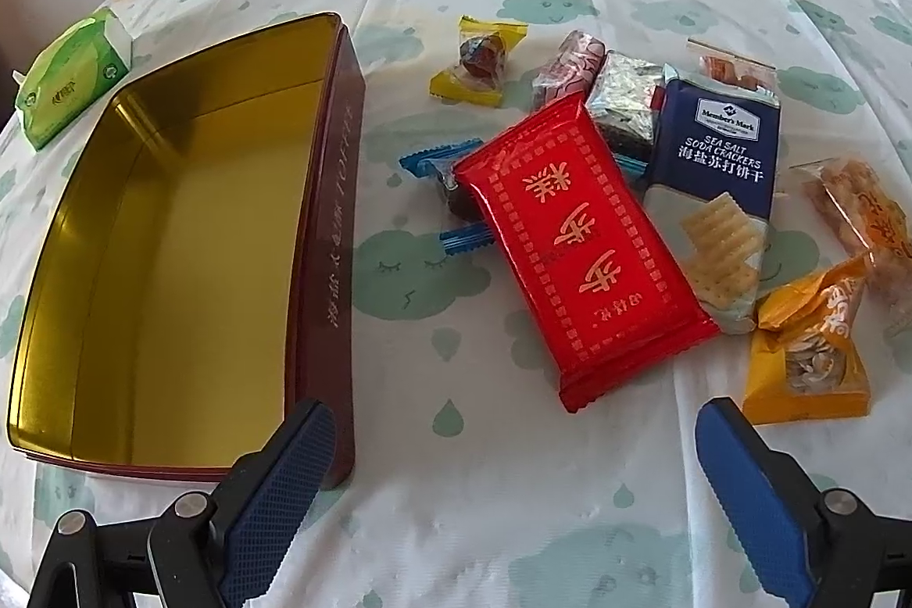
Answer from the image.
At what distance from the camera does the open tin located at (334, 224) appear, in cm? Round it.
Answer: 19 cm
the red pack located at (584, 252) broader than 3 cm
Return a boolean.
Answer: true
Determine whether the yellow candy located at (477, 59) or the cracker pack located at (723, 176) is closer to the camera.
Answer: the cracker pack
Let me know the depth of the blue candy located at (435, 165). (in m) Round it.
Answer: 0.21 m
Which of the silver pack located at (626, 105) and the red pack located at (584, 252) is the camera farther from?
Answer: the silver pack
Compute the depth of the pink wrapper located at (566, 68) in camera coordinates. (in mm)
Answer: 217 mm
